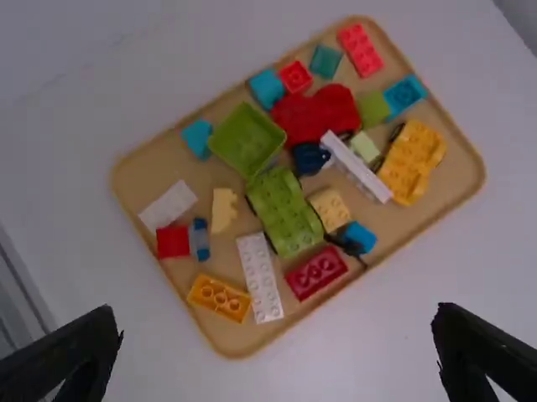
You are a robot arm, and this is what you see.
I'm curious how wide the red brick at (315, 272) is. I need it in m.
roughly 0.036 meters
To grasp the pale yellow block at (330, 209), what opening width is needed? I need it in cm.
roughly 3.2 centimeters
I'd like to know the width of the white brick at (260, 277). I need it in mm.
roughly 32 millimeters
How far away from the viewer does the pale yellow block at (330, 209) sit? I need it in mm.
roughly 364 millimeters
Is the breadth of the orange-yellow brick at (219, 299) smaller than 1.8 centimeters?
no
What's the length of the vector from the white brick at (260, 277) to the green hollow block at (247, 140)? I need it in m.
roughly 0.151 meters
